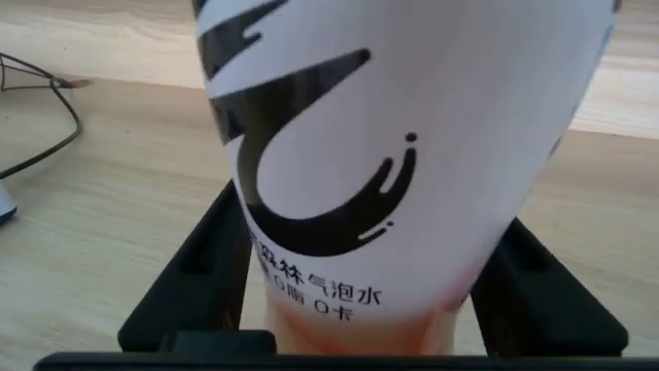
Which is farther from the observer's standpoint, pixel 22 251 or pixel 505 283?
pixel 22 251

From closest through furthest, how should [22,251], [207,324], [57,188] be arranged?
1. [207,324]
2. [22,251]
3. [57,188]

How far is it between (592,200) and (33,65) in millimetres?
785

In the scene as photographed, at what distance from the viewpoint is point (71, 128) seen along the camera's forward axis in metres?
0.375

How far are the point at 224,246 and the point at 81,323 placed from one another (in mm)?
139

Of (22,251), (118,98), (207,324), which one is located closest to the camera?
(207,324)

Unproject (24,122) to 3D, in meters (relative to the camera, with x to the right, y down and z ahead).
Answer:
(-0.355, -0.072, 0.385)

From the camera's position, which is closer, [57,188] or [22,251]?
[22,251]

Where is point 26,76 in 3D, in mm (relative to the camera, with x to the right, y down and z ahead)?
(-483, -170, 528)

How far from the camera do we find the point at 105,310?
174mm

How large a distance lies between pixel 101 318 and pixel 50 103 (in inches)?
16.04

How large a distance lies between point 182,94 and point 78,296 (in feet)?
1.167

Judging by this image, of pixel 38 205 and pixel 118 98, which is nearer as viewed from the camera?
pixel 38 205

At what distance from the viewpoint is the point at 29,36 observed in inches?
21.43

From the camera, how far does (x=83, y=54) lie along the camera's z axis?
20.78 inches

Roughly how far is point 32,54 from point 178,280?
2.354 feet

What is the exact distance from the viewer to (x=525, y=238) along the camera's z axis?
8.8 cm

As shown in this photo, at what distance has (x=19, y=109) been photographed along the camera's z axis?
16.51 inches

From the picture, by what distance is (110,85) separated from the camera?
51.0 centimetres

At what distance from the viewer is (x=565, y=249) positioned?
0.224 m

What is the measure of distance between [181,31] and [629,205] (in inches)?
20.65

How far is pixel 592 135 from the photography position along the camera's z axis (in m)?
0.344

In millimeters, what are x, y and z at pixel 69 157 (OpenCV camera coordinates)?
(-249, -26, 318)
